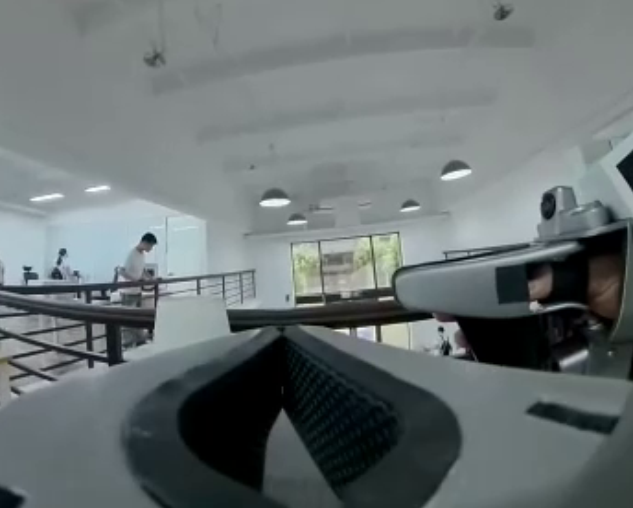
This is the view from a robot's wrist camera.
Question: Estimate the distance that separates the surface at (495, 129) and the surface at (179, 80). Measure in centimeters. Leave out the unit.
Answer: 639

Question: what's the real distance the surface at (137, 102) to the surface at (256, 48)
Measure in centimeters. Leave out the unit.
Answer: 188

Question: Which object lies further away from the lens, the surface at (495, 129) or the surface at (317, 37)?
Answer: surface at (495, 129)

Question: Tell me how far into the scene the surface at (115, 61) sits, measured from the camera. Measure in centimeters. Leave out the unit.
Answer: 228

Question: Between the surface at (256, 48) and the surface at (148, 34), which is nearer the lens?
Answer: surface at (148, 34)

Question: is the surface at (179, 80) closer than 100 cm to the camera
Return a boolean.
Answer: false

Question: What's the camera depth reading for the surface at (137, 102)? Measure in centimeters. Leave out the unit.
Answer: 297

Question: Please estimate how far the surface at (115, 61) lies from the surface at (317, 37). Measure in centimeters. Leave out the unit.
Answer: 258

